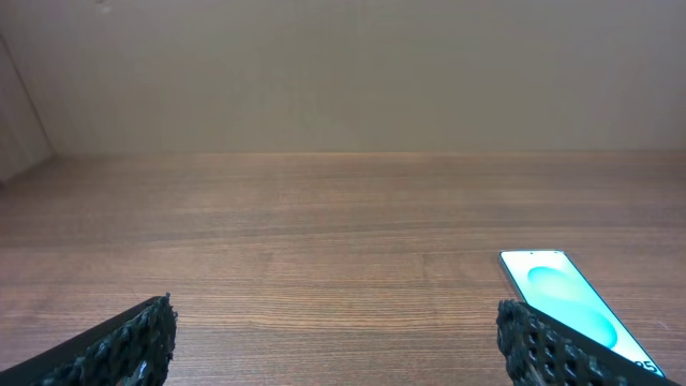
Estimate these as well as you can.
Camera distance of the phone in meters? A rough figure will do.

From the lens, the phone is about 0.33 m away.

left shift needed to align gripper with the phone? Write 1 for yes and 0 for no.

0

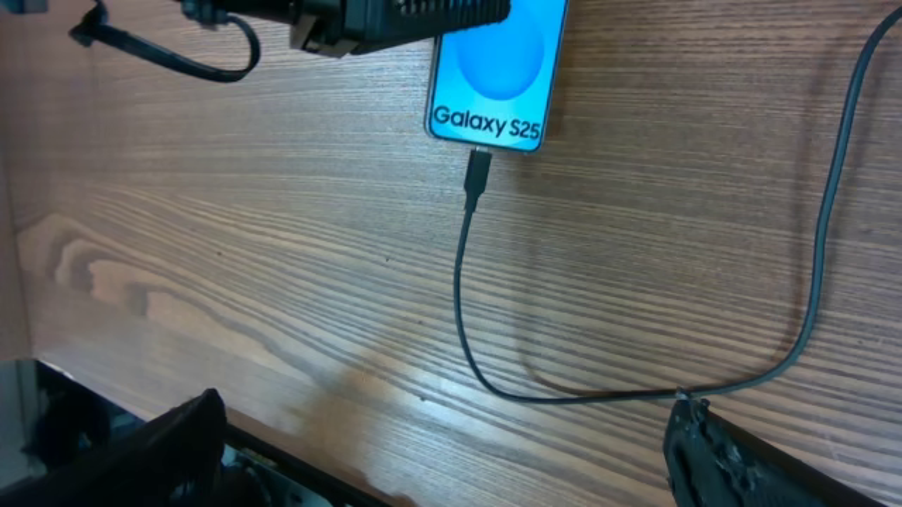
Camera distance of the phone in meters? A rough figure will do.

From the lens, the phone is about 0.24 m away.

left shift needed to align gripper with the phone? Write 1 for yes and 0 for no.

0

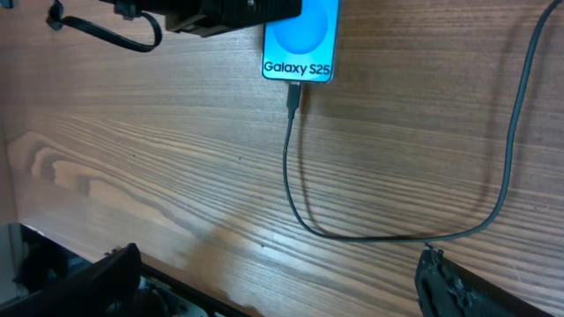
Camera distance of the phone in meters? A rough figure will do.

From the lens, the phone is about 0.27 m away.

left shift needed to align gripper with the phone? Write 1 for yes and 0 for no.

0

